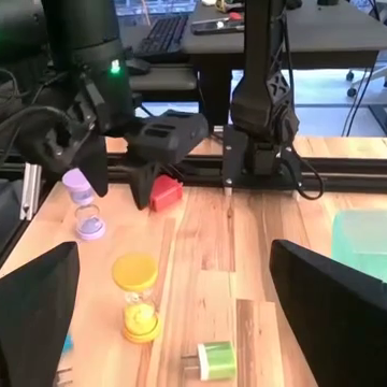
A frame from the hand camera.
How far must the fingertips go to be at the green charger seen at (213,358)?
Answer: The green charger seen at (213,358) is 0.265 m away.
